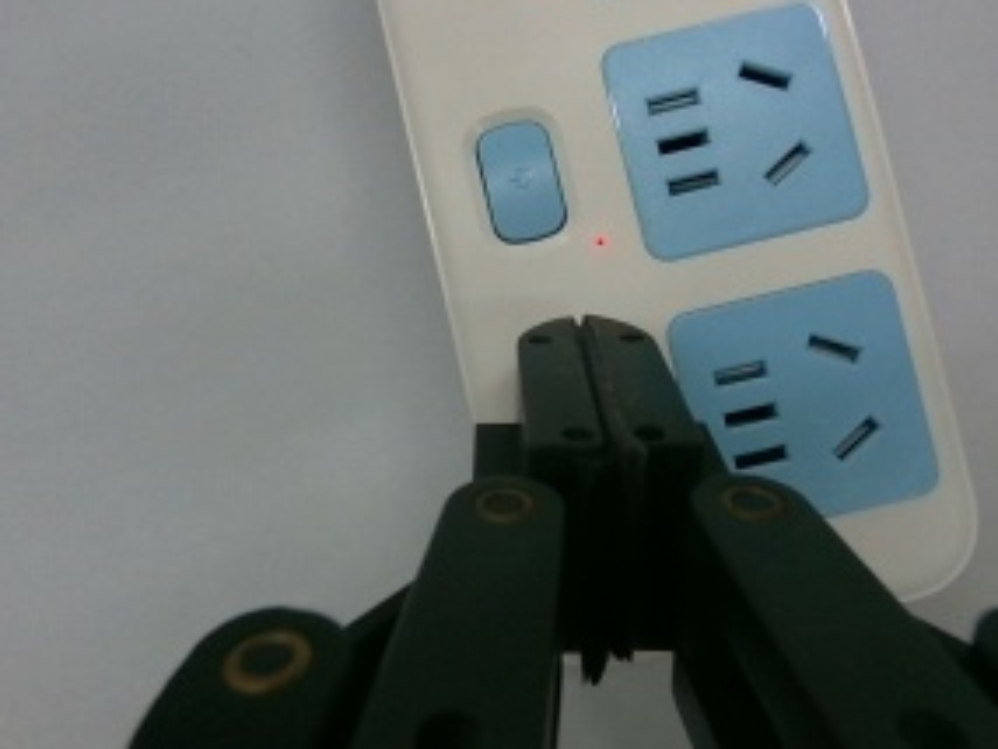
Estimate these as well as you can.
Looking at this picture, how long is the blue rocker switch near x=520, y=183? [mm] 18 mm
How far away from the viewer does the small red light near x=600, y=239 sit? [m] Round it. 0.11 m
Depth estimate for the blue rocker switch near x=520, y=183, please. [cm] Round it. 12 cm
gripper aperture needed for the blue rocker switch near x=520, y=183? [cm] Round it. 1 cm
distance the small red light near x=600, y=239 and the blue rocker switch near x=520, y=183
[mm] 15 mm
